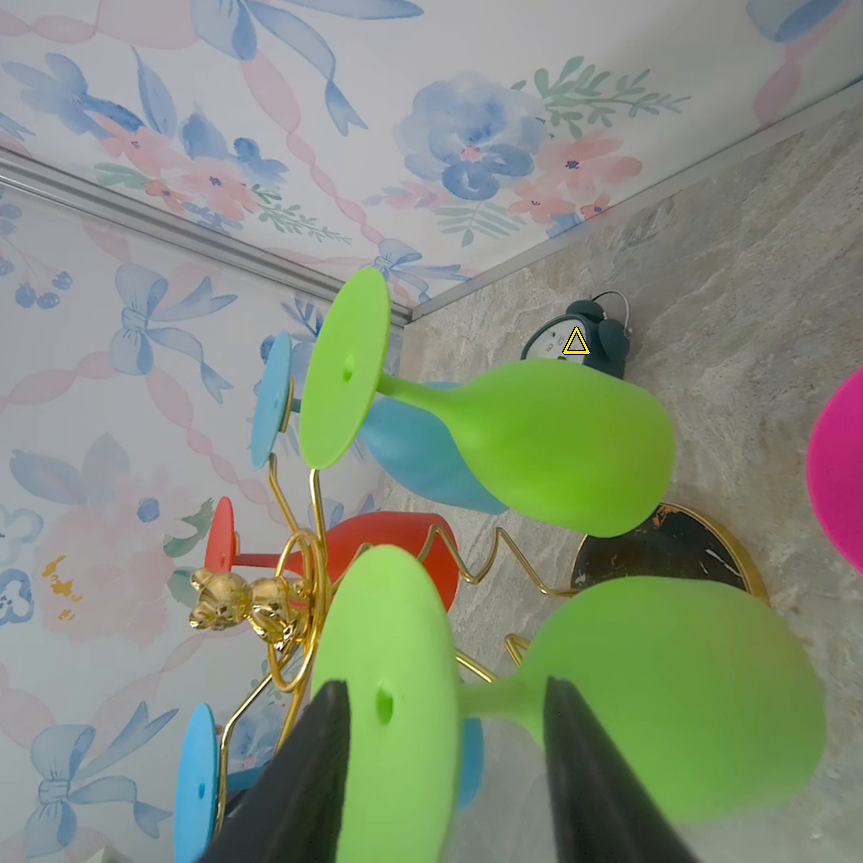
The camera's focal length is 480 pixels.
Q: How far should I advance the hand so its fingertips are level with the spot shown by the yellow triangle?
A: 36.3 cm
